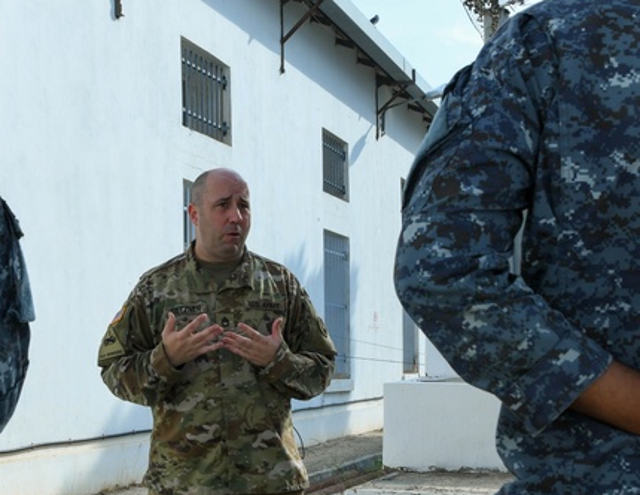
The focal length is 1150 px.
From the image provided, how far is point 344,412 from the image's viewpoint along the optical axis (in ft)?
58.3

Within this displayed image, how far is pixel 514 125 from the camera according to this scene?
1.70 metres

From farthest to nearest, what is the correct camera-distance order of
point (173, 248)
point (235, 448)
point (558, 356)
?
point (173, 248)
point (235, 448)
point (558, 356)

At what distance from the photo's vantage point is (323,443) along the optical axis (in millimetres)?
16365

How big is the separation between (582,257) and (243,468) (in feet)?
7.59

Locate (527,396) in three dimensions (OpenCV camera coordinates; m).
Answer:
(0.29, 0.21, 1.61)

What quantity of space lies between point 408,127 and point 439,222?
72.0 ft

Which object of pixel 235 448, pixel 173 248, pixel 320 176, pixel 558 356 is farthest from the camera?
pixel 320 176

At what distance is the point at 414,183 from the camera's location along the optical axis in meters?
1.79

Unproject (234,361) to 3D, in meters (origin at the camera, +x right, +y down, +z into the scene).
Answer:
(-0.29, 0.39, 3.94)

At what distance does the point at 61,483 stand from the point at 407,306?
8.64 metres

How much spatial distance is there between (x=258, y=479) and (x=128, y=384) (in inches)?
22.1

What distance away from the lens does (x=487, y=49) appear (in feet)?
5.91

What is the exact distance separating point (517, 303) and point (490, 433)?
454 centimetres

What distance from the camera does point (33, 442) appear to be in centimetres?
947

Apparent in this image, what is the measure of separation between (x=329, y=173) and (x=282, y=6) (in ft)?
9.74

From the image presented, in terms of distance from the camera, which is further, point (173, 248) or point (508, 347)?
point (173, 248)

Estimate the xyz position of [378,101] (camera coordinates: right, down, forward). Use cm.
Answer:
(102, -256, 2106)

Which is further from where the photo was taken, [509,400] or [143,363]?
[143,363]

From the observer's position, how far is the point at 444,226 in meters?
1.66

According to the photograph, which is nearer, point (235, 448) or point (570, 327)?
point (570, 327)

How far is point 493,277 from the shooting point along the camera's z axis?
1643mm

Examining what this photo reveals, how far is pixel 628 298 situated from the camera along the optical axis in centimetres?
168
